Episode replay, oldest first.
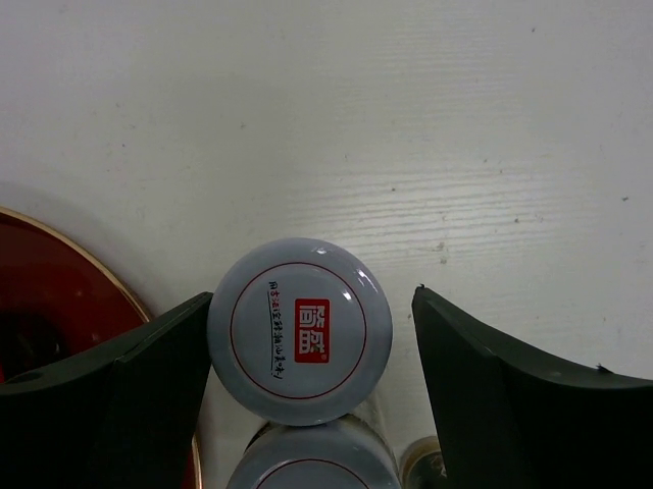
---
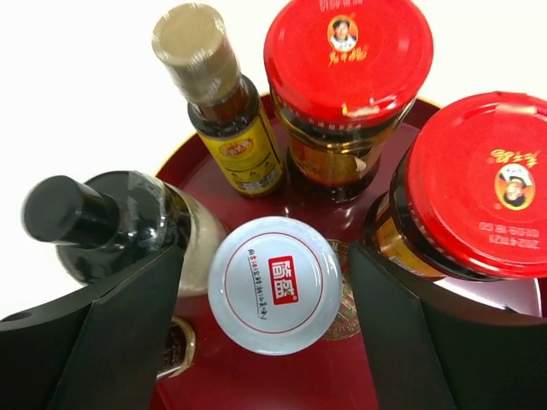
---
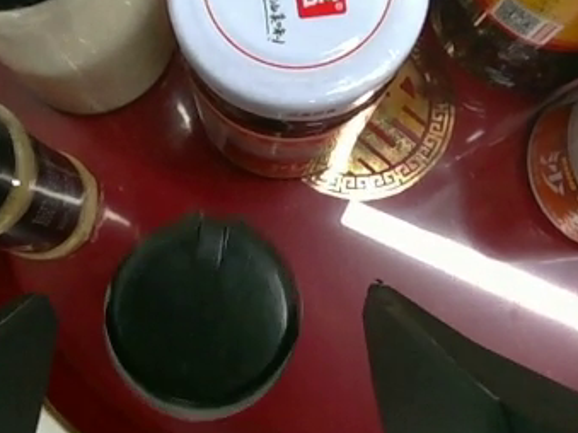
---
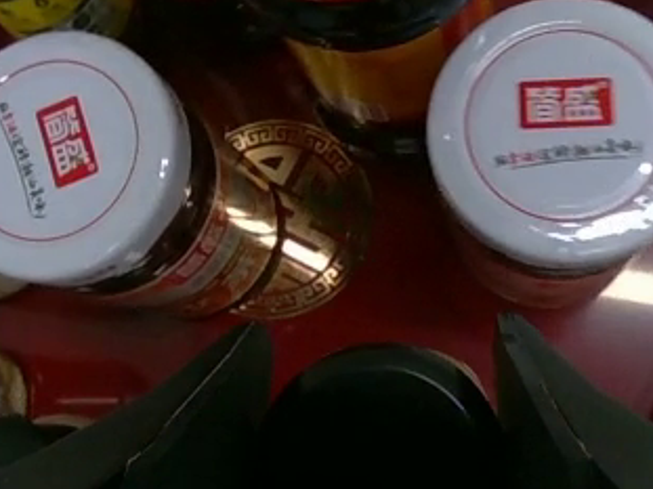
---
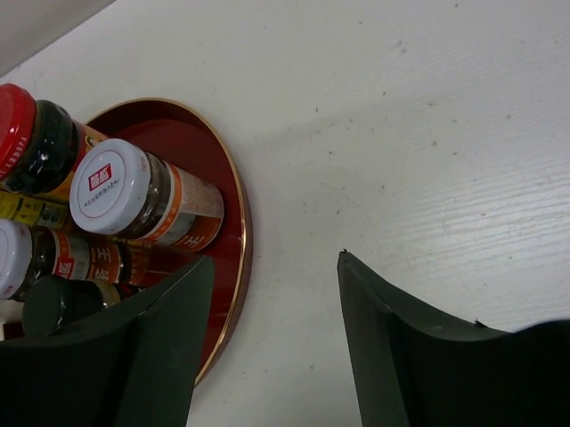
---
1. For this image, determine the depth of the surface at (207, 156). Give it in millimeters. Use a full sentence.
The estimated depth of the surface at (207, 156) from the camera is 312 millimetres.
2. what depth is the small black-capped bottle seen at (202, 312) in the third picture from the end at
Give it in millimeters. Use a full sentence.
Judging by eye, the small black-capped bottle seen at (202, 312) in the third picture from the end is 135 millimetres from the camera.
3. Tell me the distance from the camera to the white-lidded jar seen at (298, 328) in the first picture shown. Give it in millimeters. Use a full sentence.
The white-lidded jar seen at (298, 328) in the first picture shown sits 130 millimetres from the camera.
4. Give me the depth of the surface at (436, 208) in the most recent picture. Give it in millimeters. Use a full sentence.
The range from the camera to the surface at (436, 208) in the most recent picture is 224 millimetres.
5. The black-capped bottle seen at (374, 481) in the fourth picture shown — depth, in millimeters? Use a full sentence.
The black-capped bottle seen at (374, 481) in the fourth picture shown lies at roughly 124 millimetres from the camera.
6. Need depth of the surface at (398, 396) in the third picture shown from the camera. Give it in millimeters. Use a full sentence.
The surface at (398, 396) in the third picture shown sits 124 millimetres from the camera.
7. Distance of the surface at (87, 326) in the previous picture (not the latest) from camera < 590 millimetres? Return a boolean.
true
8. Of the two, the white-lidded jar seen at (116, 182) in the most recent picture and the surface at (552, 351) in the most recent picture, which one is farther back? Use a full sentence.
As for the white-lidded jar seen at (116, 182) in the most recent picture and the surface at (552, 351) in the most recent picture, the farther away is the white-lidded jar seen at (116, 182) in the most recent picture.
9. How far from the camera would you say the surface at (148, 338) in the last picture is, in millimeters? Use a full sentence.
Judging by eye, the surface at (148, 338) in the last picture is 82 millimetres from the camera.
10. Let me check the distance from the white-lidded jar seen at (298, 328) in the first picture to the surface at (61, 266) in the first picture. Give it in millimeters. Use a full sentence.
Going straight from the white-lidded jar seen at (298, 328) in the first picture to the surface at (61, 266) in the first picture covers 174 millimetres.
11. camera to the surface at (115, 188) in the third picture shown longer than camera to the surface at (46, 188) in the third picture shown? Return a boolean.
true
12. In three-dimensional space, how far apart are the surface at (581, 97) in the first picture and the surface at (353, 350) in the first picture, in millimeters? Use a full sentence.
The distance of the surface at (581, 97) in the first picture from the surface at (353, 350) in the first picture is about 202 millimetres.
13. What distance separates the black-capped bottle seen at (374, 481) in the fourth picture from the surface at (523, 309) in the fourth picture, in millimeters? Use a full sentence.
Taking depth into account, the black-capped bottle seen at (374, 481) in the fourth picture and the surface at (523, 309) in the fourth picture are 150 millimetres apart.
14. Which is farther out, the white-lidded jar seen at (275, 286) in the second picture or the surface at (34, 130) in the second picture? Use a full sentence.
Of the white-lidded jar seen at (275, 286) in the second picture and the surface at (34, 130) in the second picture, the more distant from the viewpoint is the surface at (34, 130) in the second picture.
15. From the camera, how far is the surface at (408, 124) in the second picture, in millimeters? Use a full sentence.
Seen from the camera, the surface at (408, 124) in the second picture lies at a depth of 259 millimetres.
